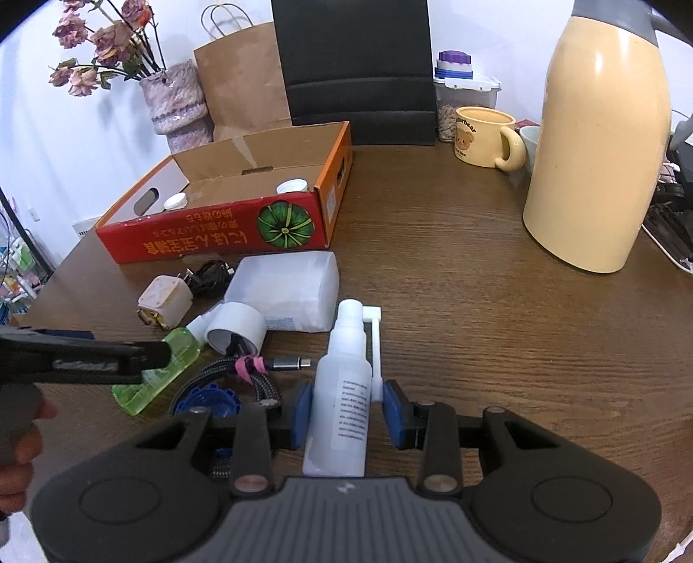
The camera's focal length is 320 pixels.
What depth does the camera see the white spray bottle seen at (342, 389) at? 131mm.
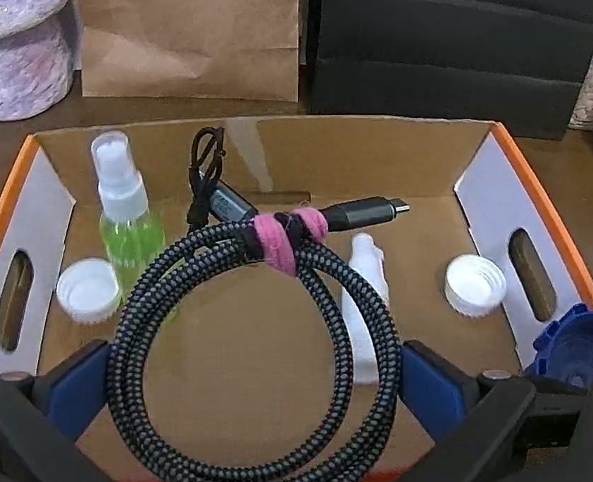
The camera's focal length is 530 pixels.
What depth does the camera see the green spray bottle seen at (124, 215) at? 240mm.
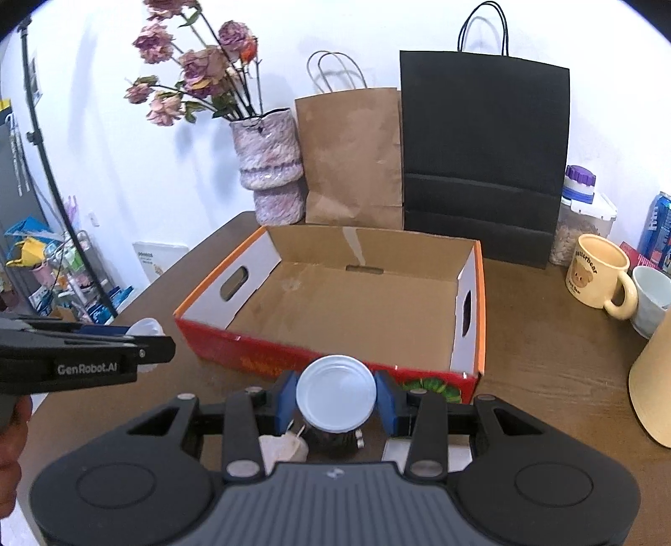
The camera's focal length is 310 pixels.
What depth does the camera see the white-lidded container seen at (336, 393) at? 131mm.
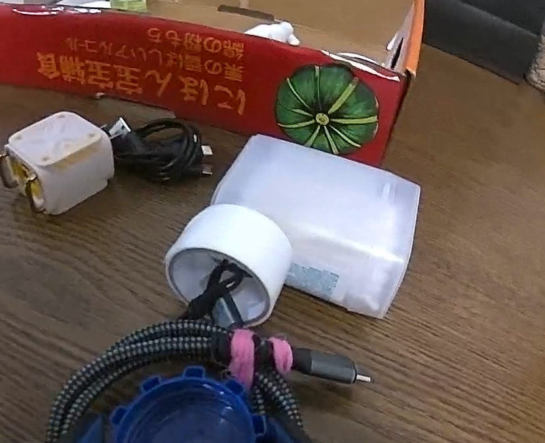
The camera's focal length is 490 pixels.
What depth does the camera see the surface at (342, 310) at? 214mm.
